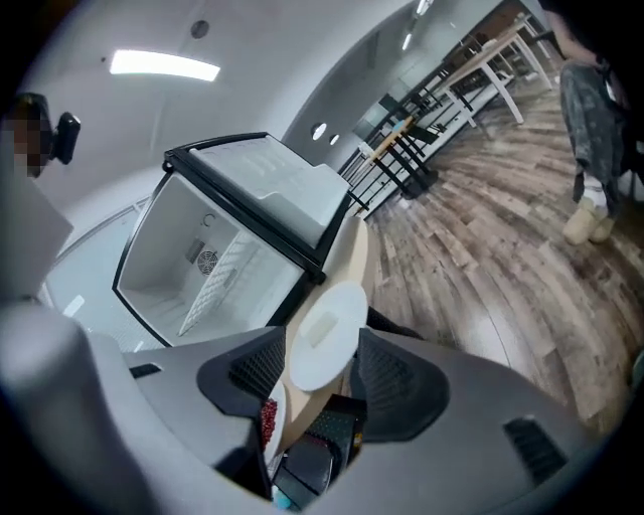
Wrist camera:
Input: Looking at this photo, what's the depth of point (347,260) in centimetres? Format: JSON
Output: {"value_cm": 31.0}
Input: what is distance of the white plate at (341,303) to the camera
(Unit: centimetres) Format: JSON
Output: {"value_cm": 19.9}
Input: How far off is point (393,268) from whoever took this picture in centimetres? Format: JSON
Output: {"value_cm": 132.7}
